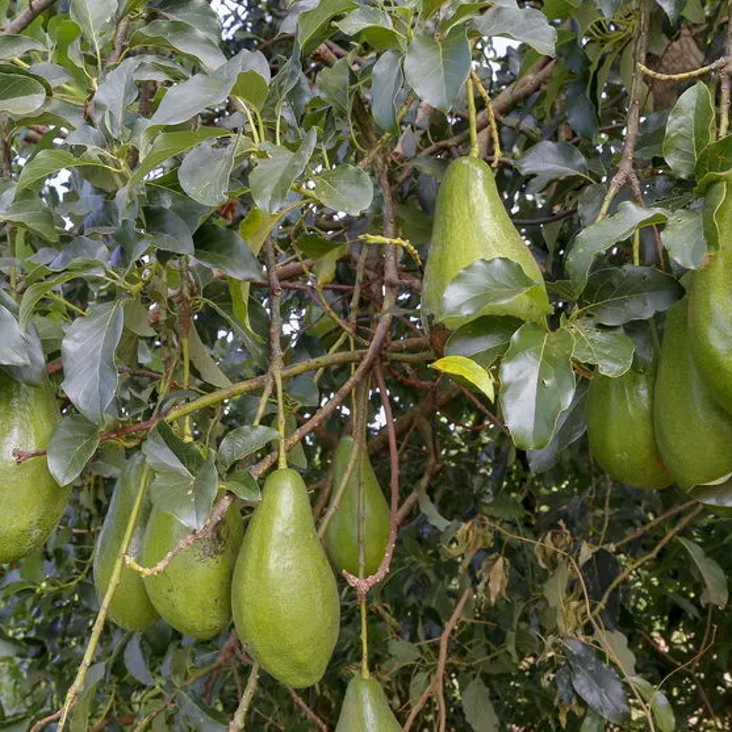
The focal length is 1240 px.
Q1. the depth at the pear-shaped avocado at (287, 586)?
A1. 776 mm.

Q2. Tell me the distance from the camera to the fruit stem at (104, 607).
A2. 760 mm.

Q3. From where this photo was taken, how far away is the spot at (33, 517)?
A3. 813 mm.

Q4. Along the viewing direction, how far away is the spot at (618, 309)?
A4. 741 mm.

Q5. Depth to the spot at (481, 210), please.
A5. 798 mm.

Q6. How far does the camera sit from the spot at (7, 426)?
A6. 815 mm.

